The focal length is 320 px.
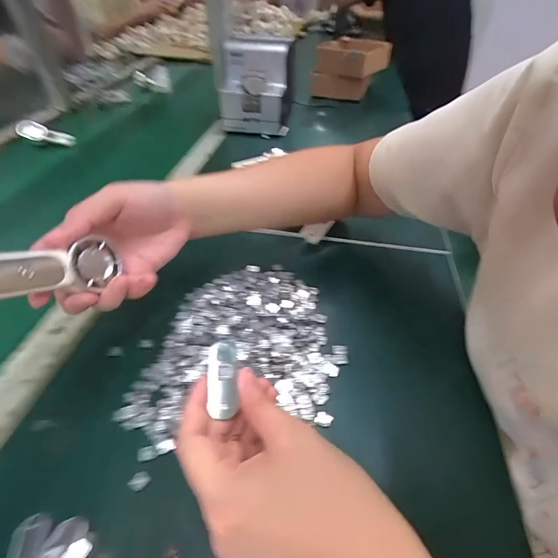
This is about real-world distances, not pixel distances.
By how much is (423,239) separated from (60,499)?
17.77 inches

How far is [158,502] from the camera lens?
0.763 feet

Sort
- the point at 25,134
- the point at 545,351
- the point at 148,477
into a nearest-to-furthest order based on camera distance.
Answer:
the point at 545,351
the point at 148,477
the point at 25,134

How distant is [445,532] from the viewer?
279 millimetres

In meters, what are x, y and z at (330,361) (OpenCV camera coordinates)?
(0.050, 0.080, 0.311)

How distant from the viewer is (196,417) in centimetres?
18.0

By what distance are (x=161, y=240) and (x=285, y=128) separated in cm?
52.6

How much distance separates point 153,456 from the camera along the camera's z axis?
0.252 meters

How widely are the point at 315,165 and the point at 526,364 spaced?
0.249 meters

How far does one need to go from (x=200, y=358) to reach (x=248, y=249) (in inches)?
6.80

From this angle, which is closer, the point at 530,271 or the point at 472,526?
the point at 530,271

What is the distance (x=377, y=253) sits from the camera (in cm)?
43.7

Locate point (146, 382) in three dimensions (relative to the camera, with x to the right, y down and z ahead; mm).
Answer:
(-121, 95, 295)

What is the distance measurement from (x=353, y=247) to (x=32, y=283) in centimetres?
35.2

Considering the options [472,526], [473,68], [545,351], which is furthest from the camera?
[473,68]

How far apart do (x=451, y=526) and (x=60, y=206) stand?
0.882m

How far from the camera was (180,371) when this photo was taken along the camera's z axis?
0.987 feet

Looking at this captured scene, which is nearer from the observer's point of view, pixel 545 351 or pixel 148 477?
pixel 545 351

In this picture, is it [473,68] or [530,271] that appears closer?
[530,271]

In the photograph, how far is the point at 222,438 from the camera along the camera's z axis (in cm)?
18.8

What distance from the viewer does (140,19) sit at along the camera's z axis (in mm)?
1349

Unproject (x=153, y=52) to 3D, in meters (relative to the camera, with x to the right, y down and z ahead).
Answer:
(-0.471, -0.854, 1.211)

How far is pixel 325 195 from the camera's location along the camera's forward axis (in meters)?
0.349
